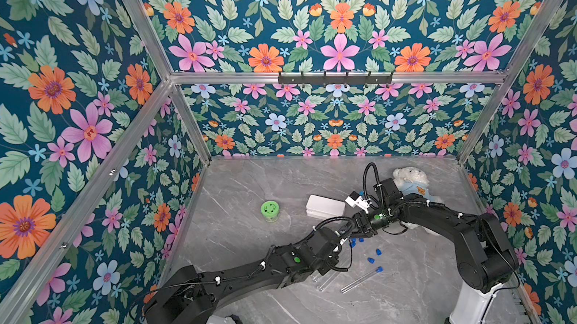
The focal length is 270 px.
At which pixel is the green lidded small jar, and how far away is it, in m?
(269, 209), 0.993 m
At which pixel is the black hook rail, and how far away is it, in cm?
(324, 78), 93.8 cm
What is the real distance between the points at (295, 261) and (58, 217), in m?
0.517
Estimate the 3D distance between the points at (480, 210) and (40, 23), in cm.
143.1
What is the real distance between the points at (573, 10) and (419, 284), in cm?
88.9
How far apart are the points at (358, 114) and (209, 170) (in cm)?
70.1
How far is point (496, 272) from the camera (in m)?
0.502
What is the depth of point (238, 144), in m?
1.216
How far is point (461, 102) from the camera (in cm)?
104.9
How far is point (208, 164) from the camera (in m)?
1.239
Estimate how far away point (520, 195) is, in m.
0.921
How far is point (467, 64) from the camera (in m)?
0.933
